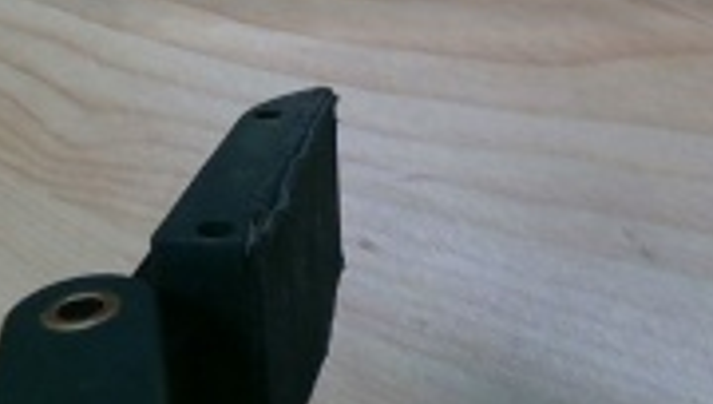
[request] How far back from the lens is the spot at pixel <465, 132>?
[reply] 16.1 centimeters
[request] Does the spot at pixel <489, 5> lie farther from the camera than the spot at pixel <184, 251>? Return a boolean.
[reply] True
[request] Depth estimate for the spot at pixel <93, 168>, please.
[reply] 16.7 centimeters
[request] what is distance of the spot at pixel <176, 144> to the camera
[reply] 16.7 centimeters
[request] What distance is there between the spot at pixel <291, 41> and the spot at pixel <465, 132>?
[reply] 4.2 centimeters
[request] Where along the depth axis is the spot at pixel <441, 49>, counting from the camera?
[reply] 17.1 centimeters
[request] The spot at pixel <291, 41> — depth?
[reply] 17.7 centimeters
[request] What's the length of the vector from the spot at pixel <489, 5> to the spot at pixel <176, 144>?
[reply] 6.8 centimeters
